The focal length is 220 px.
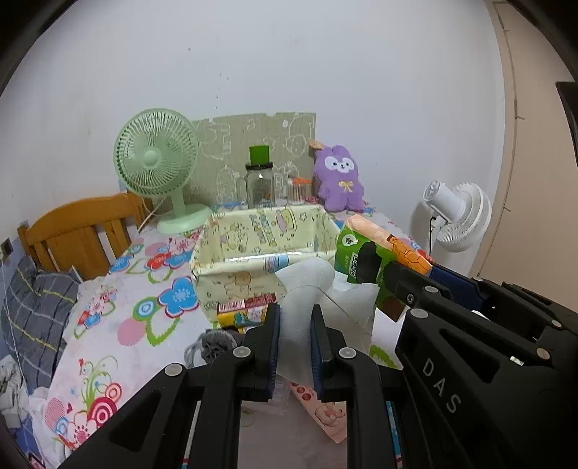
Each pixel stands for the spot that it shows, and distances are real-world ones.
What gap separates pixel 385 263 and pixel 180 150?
0.46 meters

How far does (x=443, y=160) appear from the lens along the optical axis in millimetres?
723

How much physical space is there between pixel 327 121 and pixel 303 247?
463 mm

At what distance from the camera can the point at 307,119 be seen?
596 millimetres

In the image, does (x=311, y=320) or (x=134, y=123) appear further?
(x=134, y=123)

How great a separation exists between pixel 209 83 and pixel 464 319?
736 millimetres

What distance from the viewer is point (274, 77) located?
50.7 centimetres

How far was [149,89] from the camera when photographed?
0.44 m

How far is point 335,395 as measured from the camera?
6.2 cm

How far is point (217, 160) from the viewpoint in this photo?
0.62 m

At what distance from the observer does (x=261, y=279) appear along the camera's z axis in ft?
0.82

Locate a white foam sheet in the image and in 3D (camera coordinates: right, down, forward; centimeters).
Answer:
(307,289), at (0.9, 2.0, 12.1)

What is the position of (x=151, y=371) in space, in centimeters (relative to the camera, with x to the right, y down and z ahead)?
(-17.4, 14.9, 20.7)

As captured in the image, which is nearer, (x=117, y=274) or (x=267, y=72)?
(x=117, y=274)

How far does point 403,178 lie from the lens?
2.445 feet

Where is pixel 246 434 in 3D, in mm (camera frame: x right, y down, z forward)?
(-44, 177, 158)

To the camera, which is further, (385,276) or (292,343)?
(385,276)

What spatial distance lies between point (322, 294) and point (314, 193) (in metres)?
0.64
